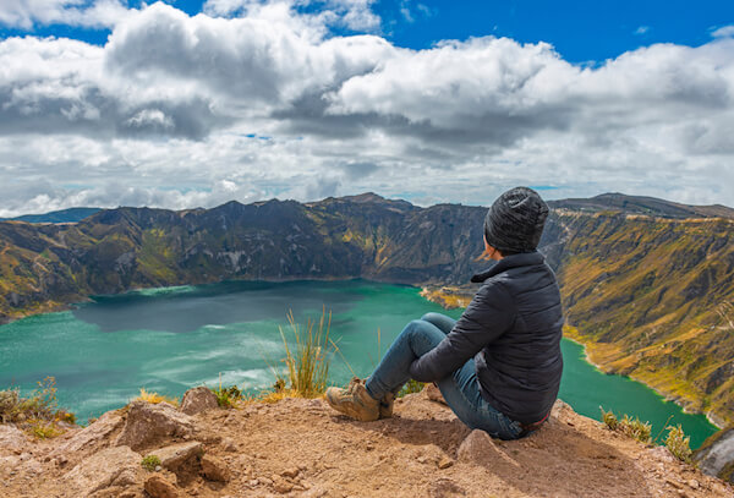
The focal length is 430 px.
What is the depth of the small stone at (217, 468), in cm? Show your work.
Endpoints: (201, 470), (229, 470)
Actual span ≈ 24.1 cm
Apparent span = 229 - 201 = 28 px
Distance = focal length * actual span / apparent span = 430 * 24.1 / 28 = 370.1 cm
